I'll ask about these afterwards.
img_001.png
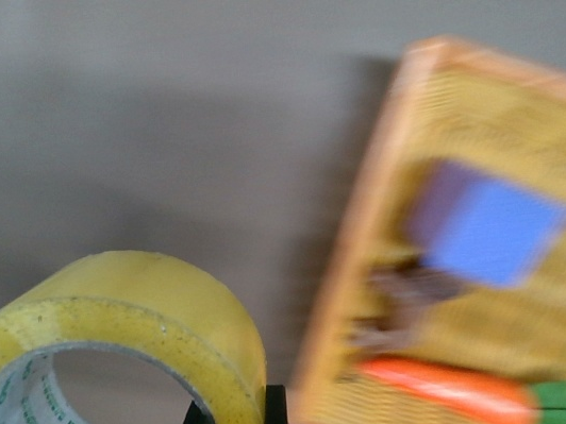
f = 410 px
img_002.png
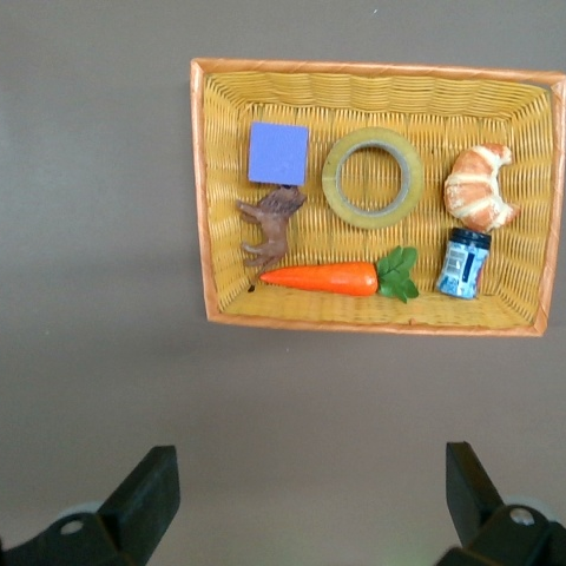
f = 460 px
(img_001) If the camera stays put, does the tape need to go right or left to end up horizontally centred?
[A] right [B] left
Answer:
[A]
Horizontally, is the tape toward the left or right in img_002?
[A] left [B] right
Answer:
[B]
